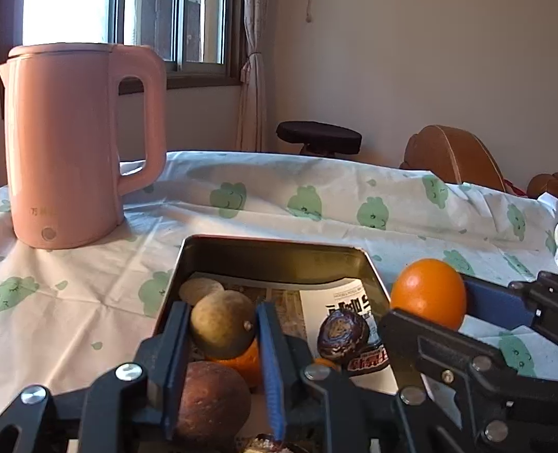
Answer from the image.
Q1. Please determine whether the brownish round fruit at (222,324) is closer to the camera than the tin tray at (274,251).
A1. yep

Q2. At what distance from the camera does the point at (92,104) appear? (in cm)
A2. about 25.4 cm

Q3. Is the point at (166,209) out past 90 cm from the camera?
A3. nope

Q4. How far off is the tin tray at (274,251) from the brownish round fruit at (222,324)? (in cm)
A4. about 16.2 cm

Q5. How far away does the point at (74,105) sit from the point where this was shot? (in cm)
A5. about 23.8 cm

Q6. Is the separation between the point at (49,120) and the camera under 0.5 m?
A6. yep

